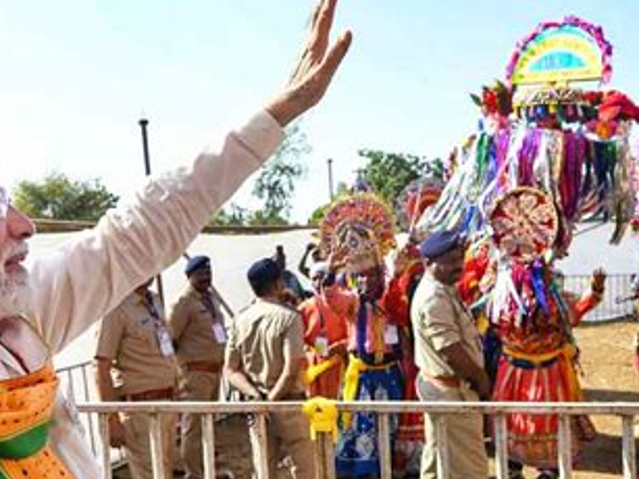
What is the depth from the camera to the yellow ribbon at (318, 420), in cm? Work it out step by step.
Edges: (315, 397), (315, 437)
Actual size parallel to the image plane ≈ 17.1 cm
Size in the image = 437 − 397 = 40 px
Focal length ≈ 800 px
Distance = focal length × actual size / size in the image = 800 × 17.1 / 40 = 342.0 cm
